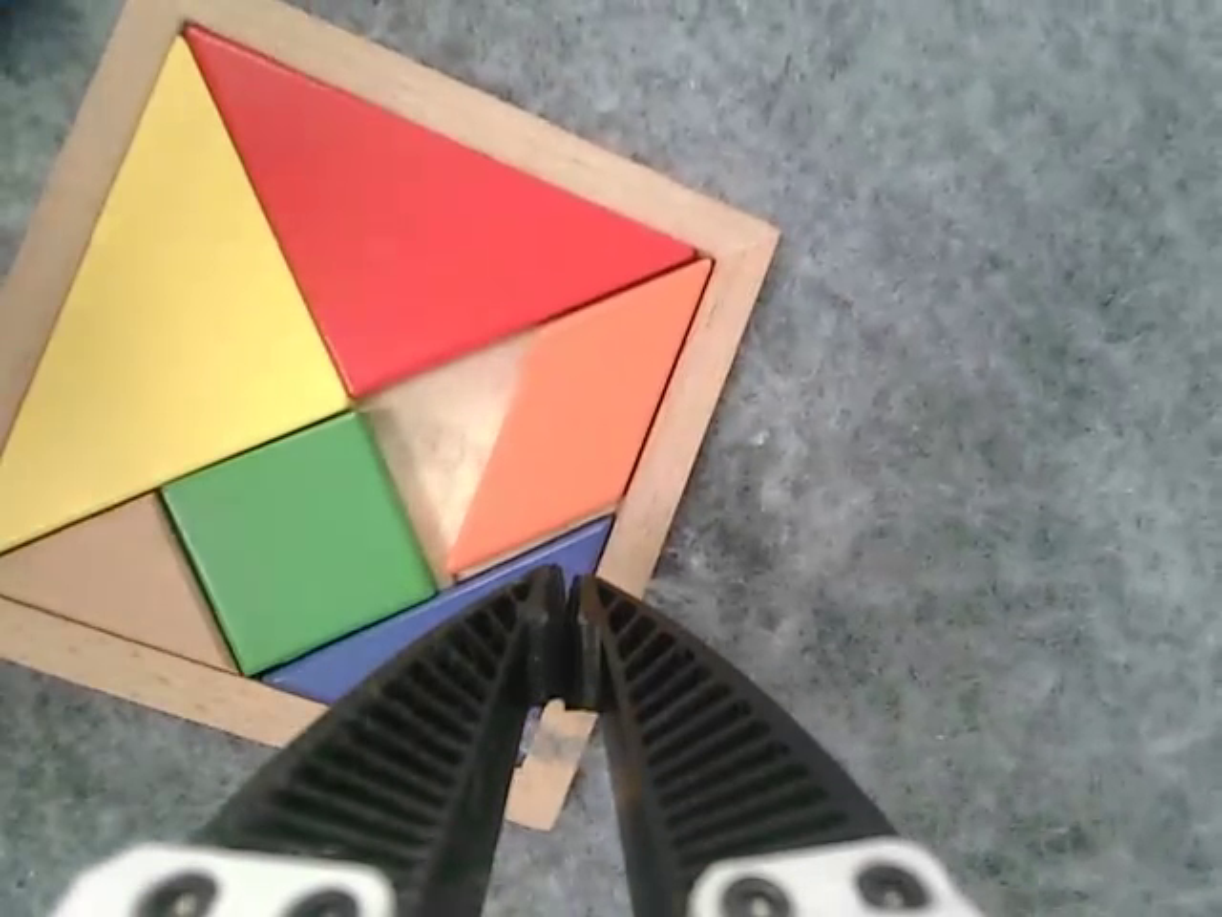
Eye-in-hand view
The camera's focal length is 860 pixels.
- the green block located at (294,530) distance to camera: 15 cm
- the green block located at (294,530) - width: 4 cm
